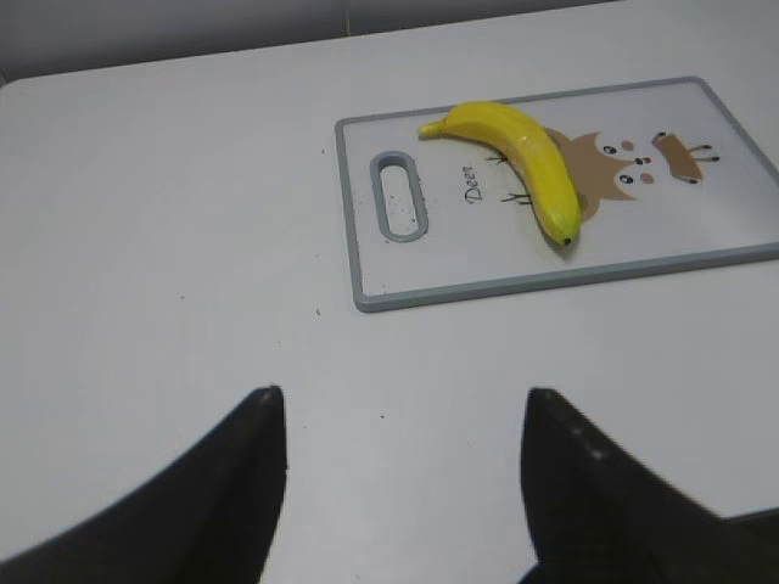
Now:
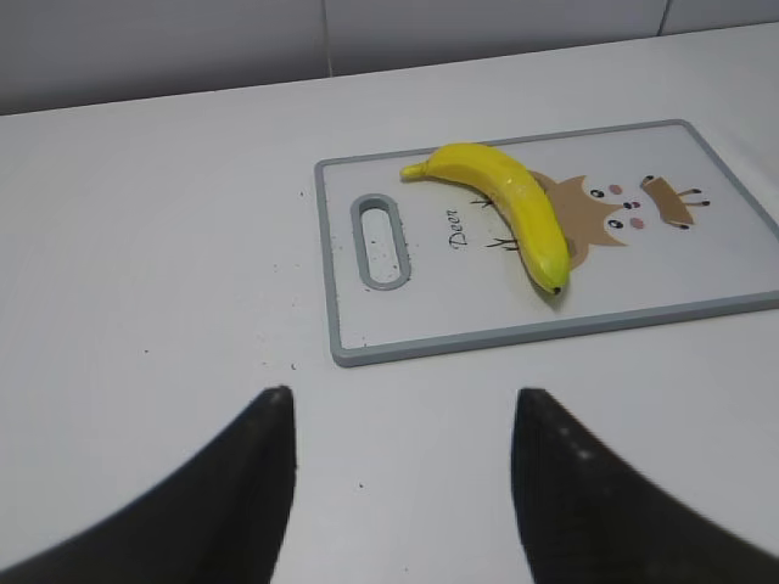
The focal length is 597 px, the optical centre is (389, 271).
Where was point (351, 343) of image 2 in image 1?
[371, 291]
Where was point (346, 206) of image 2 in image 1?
[365, 163]
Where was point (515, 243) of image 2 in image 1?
[528, 198]
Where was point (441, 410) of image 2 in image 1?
[456, 352]
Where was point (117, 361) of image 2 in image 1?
[155, 307]
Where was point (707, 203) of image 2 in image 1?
[717, 159]
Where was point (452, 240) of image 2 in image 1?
[467, 195]
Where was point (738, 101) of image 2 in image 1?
[752, 59]
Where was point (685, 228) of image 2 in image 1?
[694, 182]
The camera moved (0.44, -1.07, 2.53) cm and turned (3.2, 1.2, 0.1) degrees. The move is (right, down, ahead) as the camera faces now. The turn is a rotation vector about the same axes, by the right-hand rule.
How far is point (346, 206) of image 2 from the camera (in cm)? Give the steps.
Same point in image 1: (365, 163)
Lens distortion: small
With the camera's turn undone = (365, 163) rotated by (-3.2, -1.2, -0.1) degrees = (353, 197)
Shift in y = 197 − 206 = -9 px, too small to triangulate
Depth ≈ 51.9 cm
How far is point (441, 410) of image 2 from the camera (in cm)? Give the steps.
Same point in image 1: (456, 352)
Lens distortion: small
With the camera's turn undone = (456, 352) rotated by (-3.2, -1.2, -0.1) degrees = (444, 386)
Shift in y = 386 − 410 = -24 px
Pixels from centre = 386 − 271 = 115 px
Depth = (focal length × move down − pixels from centre × move ahead) / shift = (597 × (-1.07) − 115 × 2.53) / (-24) = (-638.79 − 290.95) / (-24) = -929.74 / (-24) = 38.7 cm
